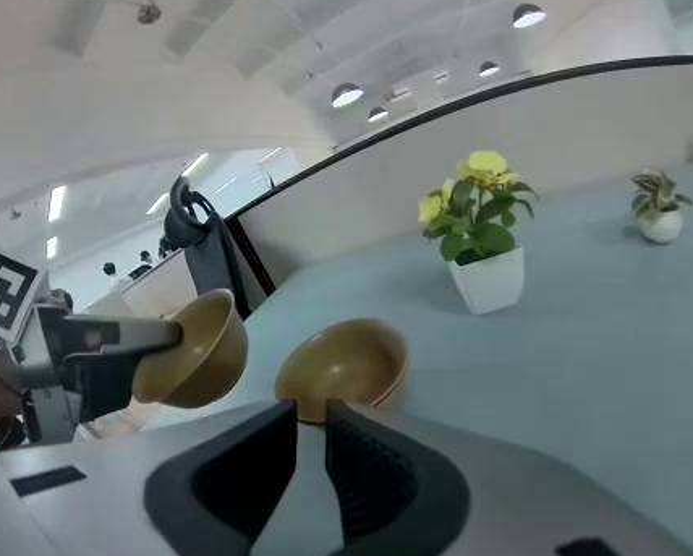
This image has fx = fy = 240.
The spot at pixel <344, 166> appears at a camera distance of 58 centimetres.
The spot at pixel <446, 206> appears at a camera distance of 23 centimetres.
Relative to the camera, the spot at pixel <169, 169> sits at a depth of 390 centimetres.
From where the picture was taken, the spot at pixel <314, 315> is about 41 centimetres away.
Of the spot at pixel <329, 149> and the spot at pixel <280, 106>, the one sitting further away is the spot at pixel <329, 149>.
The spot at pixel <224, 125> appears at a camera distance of 298 centimetres.
